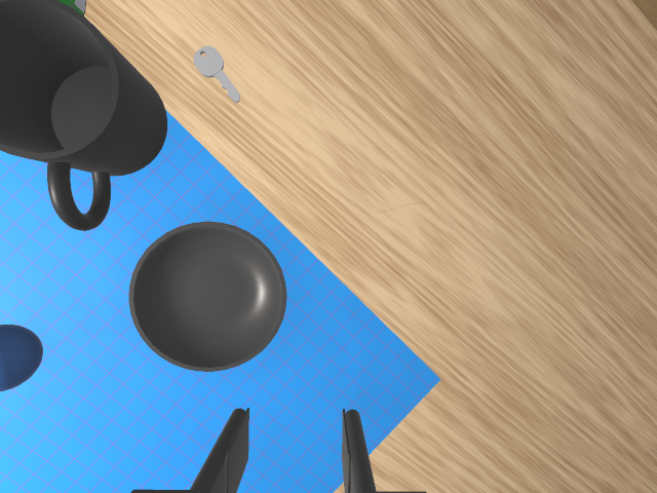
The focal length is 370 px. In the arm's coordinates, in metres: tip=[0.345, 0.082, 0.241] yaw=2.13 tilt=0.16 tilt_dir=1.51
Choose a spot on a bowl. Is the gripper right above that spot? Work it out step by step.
Bowl: pixel (207, 296)
Where the gripper would land: (285, 321)
Error right in the image ≈ -0.059 m
Error up in the image ≈ 0.021 m
Image right, in the arm's axes = (cos(yaw), sin(yaw)) = (cos(2.13), sin(2.13)) = (-0.531, 0.848)
Image up, in the arm's axes = (-sin(yaw), cos(yaw)) = (-0.848, -0.531)
Move = error right × image right + error up × image up = -0.059 × (-0.531, 0.848) + 0.021 × (-0.848, -0.531) = (0.014, -0.061) m
Goal = tip + move = (0.345, 0.082) + (0.014, -0.061) = (0.359, 0.021) m
Length of the move = √(0.014² + (-0.061)²) = 0.063 m
Lined up (within 0.02 m)? 0.063 ≥ 0.02, so no
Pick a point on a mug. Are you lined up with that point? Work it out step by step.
Mug: pixel (73, 104)
Where the gripper would land: (285, 321)
Error right in the image ≈ -0.145 m
Error up in the image ≈ 0.155 m
Image right, in the arm's axes = (cos(yaw), sin(yaw)) = (cos(2.13), sin(2.13)) = (-0.531, 0.848)
Image up, in the arm's axes = (-sin(yaw), cos(yaw)) = (-0.848, -0.531)
Move = error right × image right + error up × image up = -0.145 × (-0.531, 0.848) + 0.155 × (-0.848, -0.531) = (-0.054, -0.205) m
Goal = tip + move = (0.345, 0.082) + (-0.054, -0.205) = (0.291, -0.123) m
Length of the move = √((-0.054)² + (-0.205)²) = 0.212 m
Lined up (within 0.02 m)? 0.212 ≥ 0.02, so no
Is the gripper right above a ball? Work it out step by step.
Ball: pixel (17, 355)
Where the gripper would land: (285, 321)
Error right in the image ≈ -0.169 m
Error up in the image ≈ -0.008 m
Image right, in the arm's axes = (cos(yaw), sin(yaw)) = (cos(2.13), sin(2.13)) = (-0.531, 0.848)
Image up, in the arm's axes = (-sin(yaw), cos(yaw)) = (-0.848, -0.531)
Move = error right × image right + error up × image up = -0.169 × (-0.531, 0.848) + (-0.008) × (-0.848, -0.531) = (0.097, -0.139) m
Goal = tip + move = (0.345, 0.082) + (0.097, -0.139) = (0.442, -0.057) m
Length of the move = √(0.097² + (-0.139)²) = 0.169 m
Lined up (within 0.02 m)? 0.169 ≥ 0.02, so no
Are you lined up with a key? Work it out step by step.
Key: pixel (215, 69)
Where the gripper would land: (285, 321)
Error right in the image ≈ -0.052 m
Error up in the image ≈ 0.185 m
Image right, in the arm's axes = (cos(yaw), sin(yaw)) = (cos(2.13), sin(2.13)) = (-0.531, 0.848)
Image up, in the arm's axes = (-sin(yaw), cos(yaw)) = (-0.848, -0.531)
Move = error right × image right + error up × image up = -0.052 × (-0.531, 0.848) + 0.185 × (-0.848, -0.531) = (-0.129, -0.142) m
Goal = tip + move = (0.345, 0.082) + (-0.129, -0.142) = (0.216, -0.060) m
Length of the move = √((-0.129)² + (-0.142)²) = 0.192 m
Lined up (within 0.02 m)? 0.192 ≥ 0.02, so no
